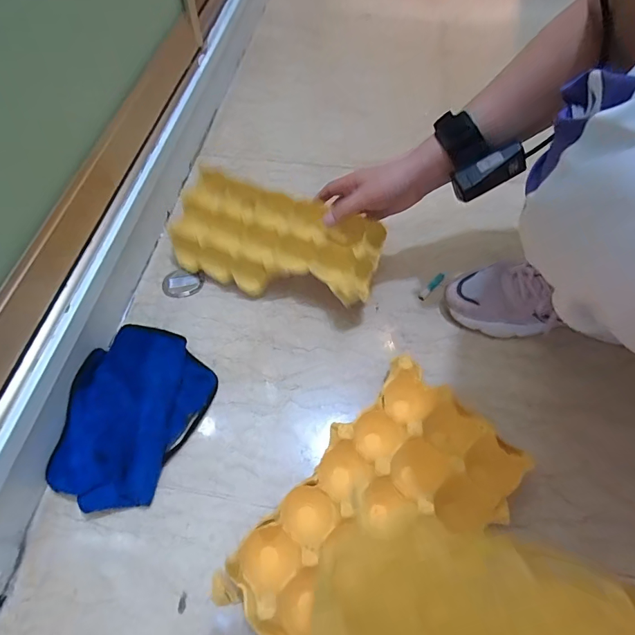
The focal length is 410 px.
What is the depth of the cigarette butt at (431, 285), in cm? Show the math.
Endpoints: (418, 299), (444, 273)
Physical size ~ 5.0 cm
Size in the image = sqrt((444 - 418)**2 + (299 - 273)**2) = 37 px
Distance from the camera = focal length * physical size / size in the image = 410 * 5.0 / 37 = 55.4 cm
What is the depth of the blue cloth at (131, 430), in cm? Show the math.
Endpoints: (184, 337), (80, 510)
Physical size ~ 22.8 cm
Size in the image = sqrt((184 - 80)**2 + (510 - 337)**2) = 202 px
Distance from the camera = focal length * physical size / size in the image = 410 * 22.8 / 202 = 46.3 cm
